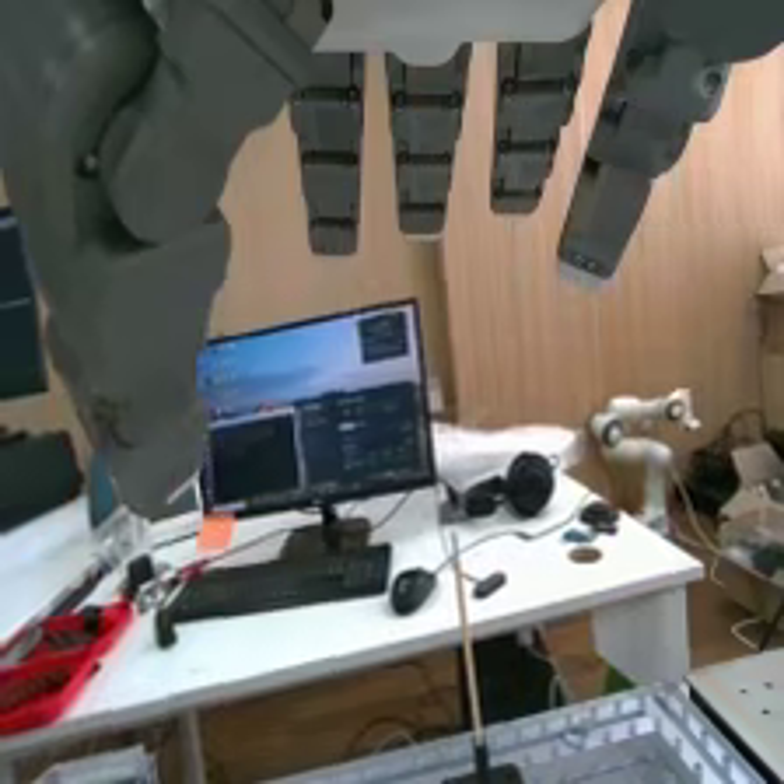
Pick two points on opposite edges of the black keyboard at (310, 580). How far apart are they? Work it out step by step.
True span ≈ 44.3 cm
Endpoints: (175, 599), (390, 569)
Apparent span = √((390 − 175)² + (599 − 569)²) = 217 px
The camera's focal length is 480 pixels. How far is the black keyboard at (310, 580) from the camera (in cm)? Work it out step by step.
Distance = focal length × true span ÷ apparent span = 480 × 44.3 ÷ 217 = 98.0 cm
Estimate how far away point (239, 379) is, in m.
1.131
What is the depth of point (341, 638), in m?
0.780
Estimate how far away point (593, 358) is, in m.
2.714
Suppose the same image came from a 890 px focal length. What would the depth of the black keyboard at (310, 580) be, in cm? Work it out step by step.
Distance = focal length × true span ÷ apparent span = 890 × 44.3 ÷ 217 = 181.7 cm
